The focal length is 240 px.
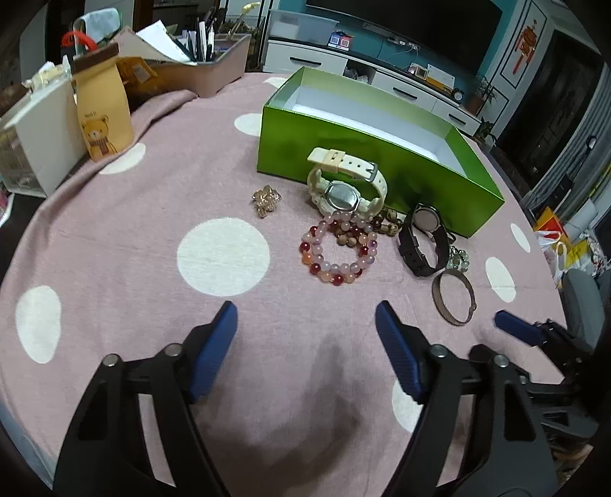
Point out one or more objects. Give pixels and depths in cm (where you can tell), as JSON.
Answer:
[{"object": "gold brooch", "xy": [266, 201], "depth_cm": 19.2}, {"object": "metal bangle", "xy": [455, 296]}, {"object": "cream watch", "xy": [346, 187], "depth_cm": 21.4}, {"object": "black watch", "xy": [424, 241], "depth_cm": 22.9}, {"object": "open green box", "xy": [407, 174], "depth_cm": 20.2}, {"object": "white container", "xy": [38, 138]}]

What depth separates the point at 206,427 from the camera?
0.10 meters

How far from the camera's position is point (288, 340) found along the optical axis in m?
0.14

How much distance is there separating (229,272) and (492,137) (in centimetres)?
311.8

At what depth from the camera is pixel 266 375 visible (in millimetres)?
128

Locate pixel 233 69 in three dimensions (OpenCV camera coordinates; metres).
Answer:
(-0.139, -0.337, 0.350)

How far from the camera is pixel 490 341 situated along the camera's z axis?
0.17m

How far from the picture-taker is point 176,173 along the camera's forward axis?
206mm

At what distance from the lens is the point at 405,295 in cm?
18.5

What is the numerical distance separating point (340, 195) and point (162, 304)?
0.17 meters

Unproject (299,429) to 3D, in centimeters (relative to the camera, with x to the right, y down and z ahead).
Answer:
(-0.4, 11.5, 11.1)

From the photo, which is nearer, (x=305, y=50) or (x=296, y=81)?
(x=296, y=81)

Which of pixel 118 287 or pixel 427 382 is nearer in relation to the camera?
pixel 427 382

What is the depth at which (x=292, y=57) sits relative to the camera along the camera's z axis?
1.33 meters

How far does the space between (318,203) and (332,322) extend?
4.10 inches

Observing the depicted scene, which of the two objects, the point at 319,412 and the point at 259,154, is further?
the point at 259,154

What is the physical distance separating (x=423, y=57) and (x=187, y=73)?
7.218 feet

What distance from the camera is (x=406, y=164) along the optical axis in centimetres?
19.4
